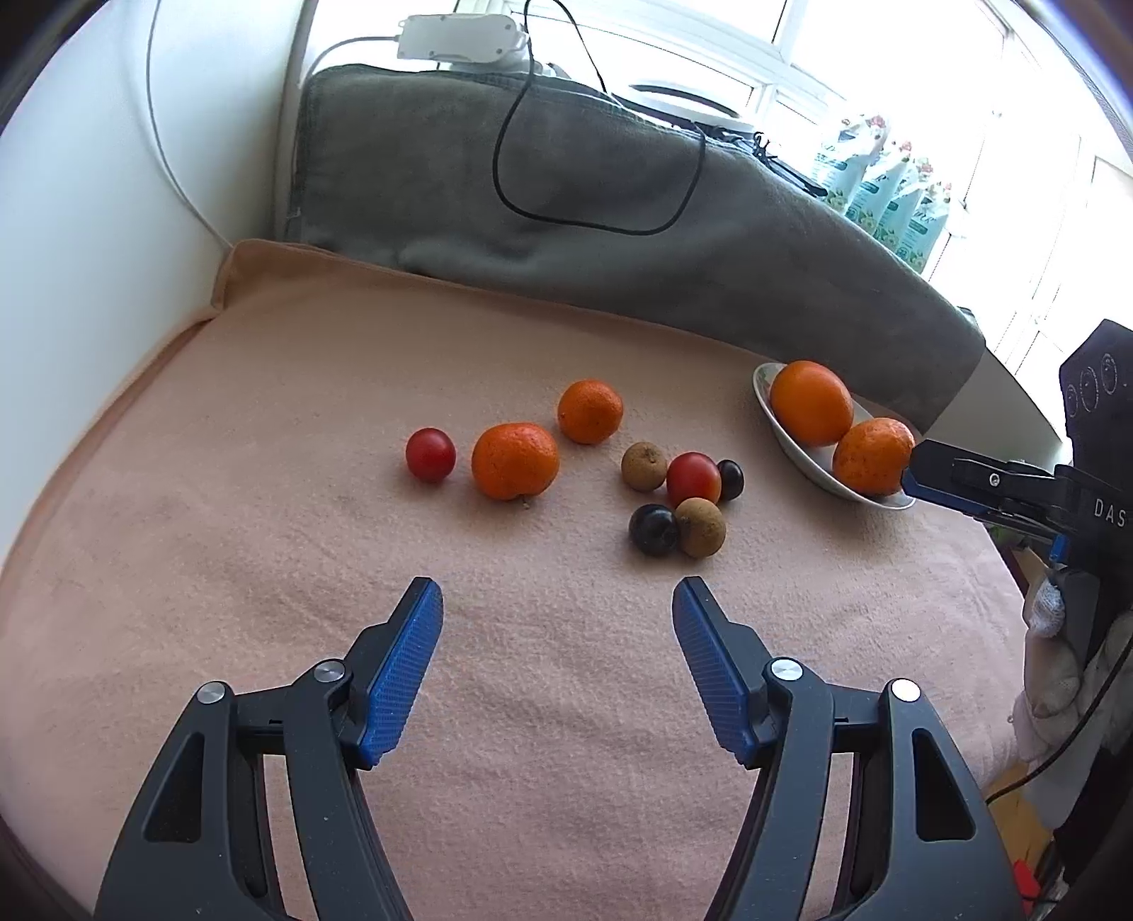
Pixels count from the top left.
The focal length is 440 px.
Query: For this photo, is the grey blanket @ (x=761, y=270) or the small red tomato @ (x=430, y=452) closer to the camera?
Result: The small red tomato.
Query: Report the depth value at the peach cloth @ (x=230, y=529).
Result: Approximately 14.5 centimeters.
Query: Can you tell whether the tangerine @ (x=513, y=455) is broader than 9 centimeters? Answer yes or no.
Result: No.
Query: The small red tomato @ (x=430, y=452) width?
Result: Approximately 2.3 centimeters.
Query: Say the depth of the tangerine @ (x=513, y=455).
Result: Approximately 18.8 centimeters.
